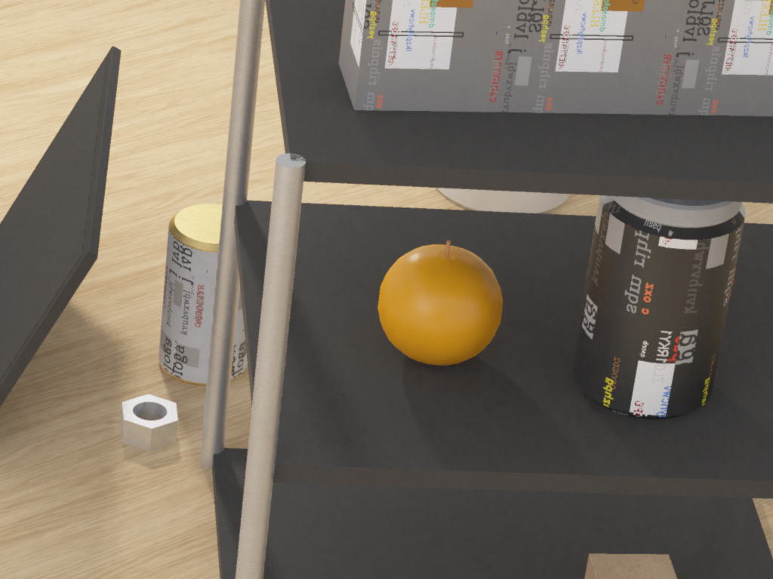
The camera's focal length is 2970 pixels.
Estimate the extra distance from the camera to the point at (575, 198) compared with the nut @ (149, 423). Use feet. Digits only.
1.3
Camera distance of the jar @ (656, 303)? Use feet. Digits only.
5.8
How far away from the viewer does the point at (11, 315) sit? Use feet. Digits only.
6.9
What depth would a depth sensor at the camera report for the point at (86, 390)? Use feet. Digits only.
7.1
I'd like the distance from the camera to the point at (189, 38). Use feet. Digits only.
8.8
Compute the norm of the vector from the jar @ (656, 303) to the nut @ (149, 423). Use feet. Digits only.
1.6
The point at (278, 577): more than 10 feet from the lens or not? Reply YES or NO.
NO
What is the depth value of the point at (256, 479)? Use feet. Digits only.
5.7
